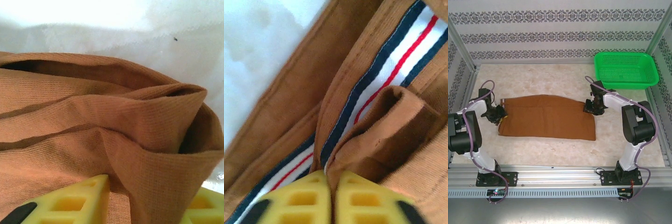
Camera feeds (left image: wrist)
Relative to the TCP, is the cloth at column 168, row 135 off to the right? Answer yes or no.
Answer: Yes.
